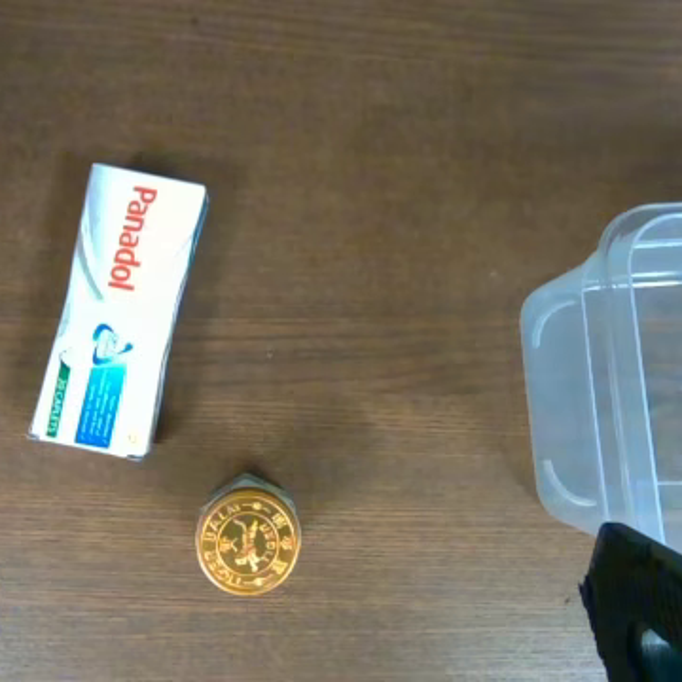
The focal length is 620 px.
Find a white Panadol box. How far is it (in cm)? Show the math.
Position in the image: (144, 209)
Edge pixels: (87, 447), (153, 174)
Size in pixels = sqrt((153 - 87)**2 + (447 - 174)**2) = 281 px
True size ~ 12.0 cm
Distance from the camera = focal length * true size / size in pixels = 620 * 12.0 / 281 = 26.5 cm
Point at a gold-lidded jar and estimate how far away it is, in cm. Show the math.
Position in the image: (249, 531)
Edge pixels: (223, 587), (274, 485)
Size in pixels = sqrt((274 - 223)**2 + (587 - 485)**2) = 114 px
True size ~ 4.2 cm
Distance from the camera = focal length * true size / size in pixels = 620 * 4.2 / 114 = 22.8 cm
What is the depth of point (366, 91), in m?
0.312
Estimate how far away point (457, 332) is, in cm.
30.0
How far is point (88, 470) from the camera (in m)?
0.280
